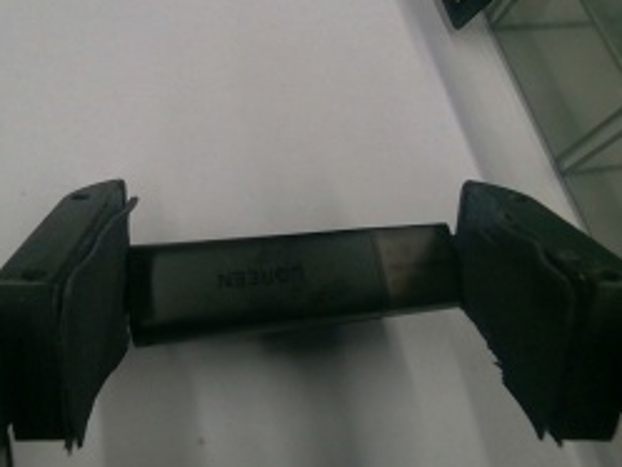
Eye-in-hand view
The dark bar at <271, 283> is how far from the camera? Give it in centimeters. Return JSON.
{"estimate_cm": 8.3}

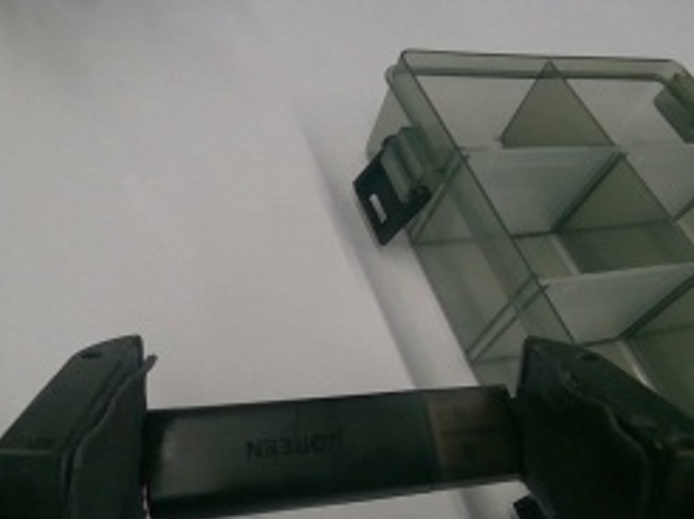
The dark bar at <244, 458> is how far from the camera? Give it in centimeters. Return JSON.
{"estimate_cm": 8.1}

